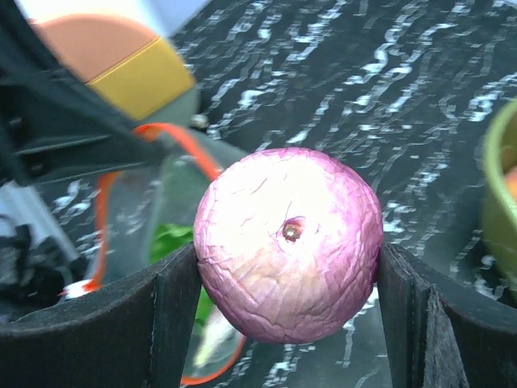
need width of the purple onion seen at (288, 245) roughly 6.7 centimeters
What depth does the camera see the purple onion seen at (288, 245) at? roughly 12.2 centimeters
